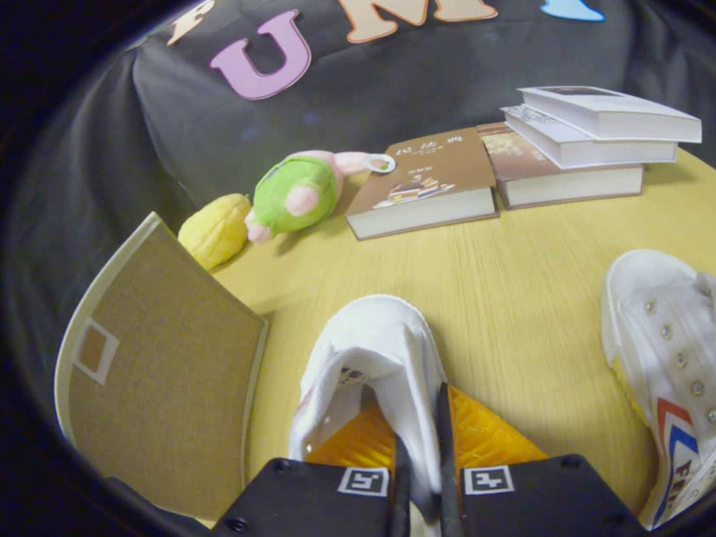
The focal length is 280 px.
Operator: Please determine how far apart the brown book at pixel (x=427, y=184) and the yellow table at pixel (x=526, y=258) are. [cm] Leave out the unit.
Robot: 14.7
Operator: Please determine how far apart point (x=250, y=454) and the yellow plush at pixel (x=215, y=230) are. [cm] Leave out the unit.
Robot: 41.9
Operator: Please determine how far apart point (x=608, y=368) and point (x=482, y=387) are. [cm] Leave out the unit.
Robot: 8.8
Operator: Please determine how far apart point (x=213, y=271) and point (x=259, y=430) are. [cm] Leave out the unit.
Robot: 36.8
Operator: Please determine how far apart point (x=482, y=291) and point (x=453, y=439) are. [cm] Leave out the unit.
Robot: 14.9
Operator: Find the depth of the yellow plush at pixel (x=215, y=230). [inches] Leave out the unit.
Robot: 18.6
